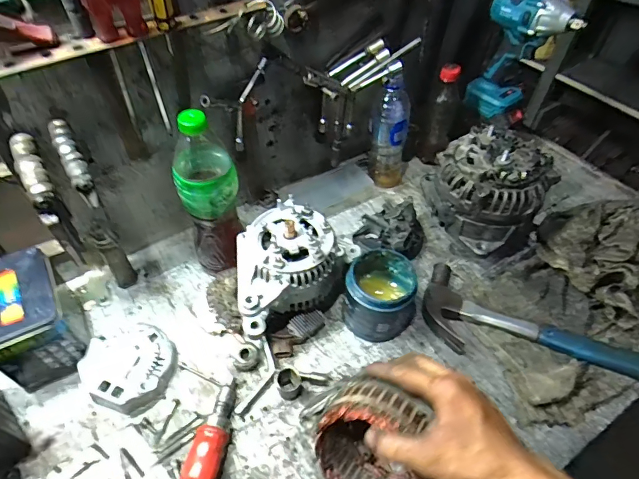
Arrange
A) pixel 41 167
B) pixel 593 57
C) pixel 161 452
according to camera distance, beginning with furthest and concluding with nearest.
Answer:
pixel 593 57 → pixel 161 452 → pixel 41 167

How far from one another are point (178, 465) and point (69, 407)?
169 mm

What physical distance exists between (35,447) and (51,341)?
12.9cm

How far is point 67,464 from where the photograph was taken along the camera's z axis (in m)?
0.477

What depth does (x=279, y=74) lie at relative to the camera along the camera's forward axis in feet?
1.989

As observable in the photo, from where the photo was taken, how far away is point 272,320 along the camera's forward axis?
0.563m

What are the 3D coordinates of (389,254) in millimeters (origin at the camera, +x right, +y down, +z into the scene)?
(94, 20, 579)

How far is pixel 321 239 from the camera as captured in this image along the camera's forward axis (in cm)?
54.7

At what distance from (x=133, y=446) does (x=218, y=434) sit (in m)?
0.106

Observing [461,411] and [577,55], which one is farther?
[577,55]

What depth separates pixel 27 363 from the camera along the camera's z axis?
54.7 cm

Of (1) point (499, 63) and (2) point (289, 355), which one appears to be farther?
(1) point (499, 63)

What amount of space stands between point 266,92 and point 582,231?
51.7 centimetres

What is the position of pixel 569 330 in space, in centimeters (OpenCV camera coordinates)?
(34.5, 12.6, 60.1)

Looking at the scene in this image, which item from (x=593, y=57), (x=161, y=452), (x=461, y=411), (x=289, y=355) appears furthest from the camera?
(x=593, y=57)

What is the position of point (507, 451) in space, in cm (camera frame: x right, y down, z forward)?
(14.8, 16.8, 34.0)

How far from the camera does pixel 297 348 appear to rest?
58.8cm

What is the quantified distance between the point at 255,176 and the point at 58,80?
34.5 cm

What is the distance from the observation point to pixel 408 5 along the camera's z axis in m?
0.649

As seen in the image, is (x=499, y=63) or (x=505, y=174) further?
(x=499, y=63)

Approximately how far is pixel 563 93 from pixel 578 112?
0.093 m

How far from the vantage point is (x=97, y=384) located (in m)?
0.511

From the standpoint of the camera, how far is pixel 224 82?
0.575m
